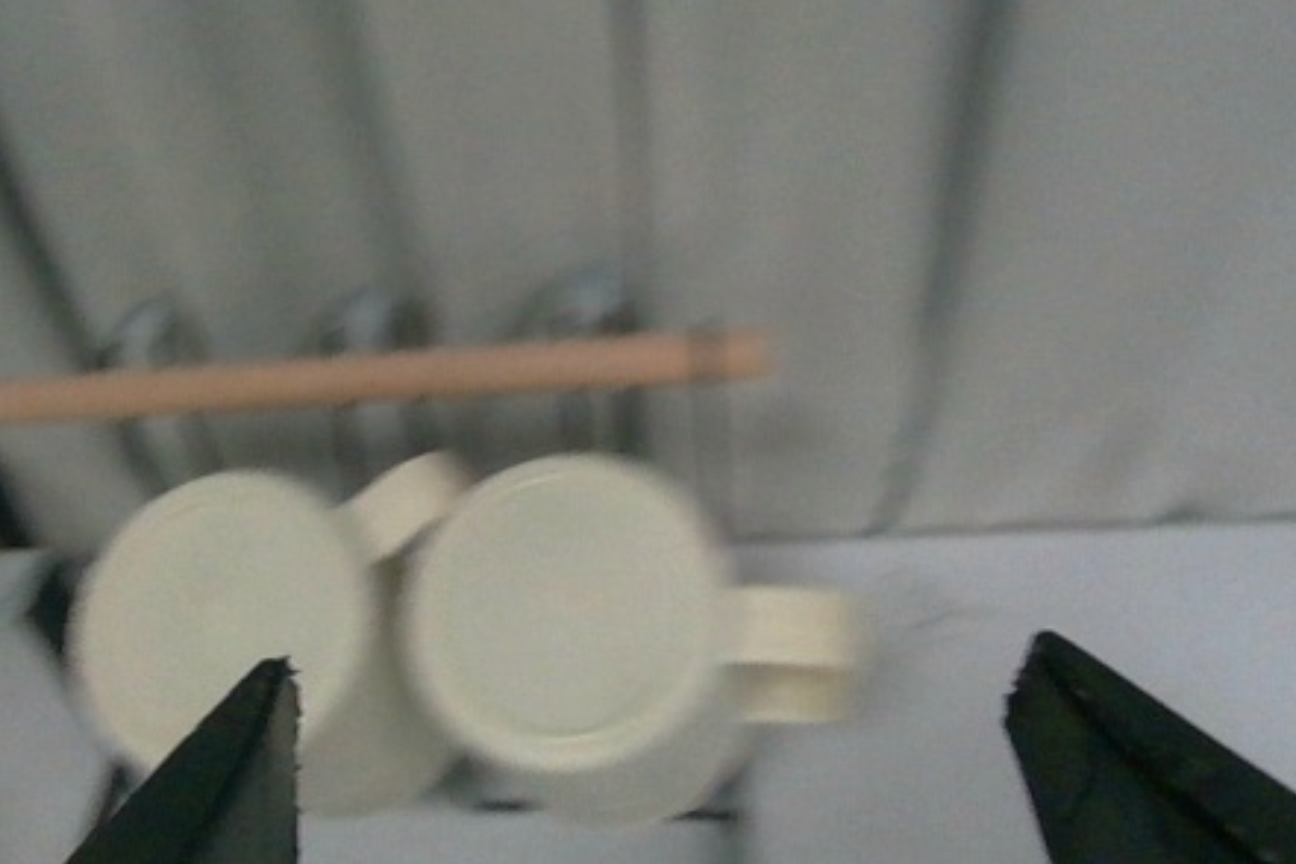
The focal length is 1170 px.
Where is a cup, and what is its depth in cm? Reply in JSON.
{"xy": [583, 645], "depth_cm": 25.4}
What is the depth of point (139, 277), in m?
0.381
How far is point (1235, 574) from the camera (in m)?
0.402
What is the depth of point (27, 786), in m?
0.436
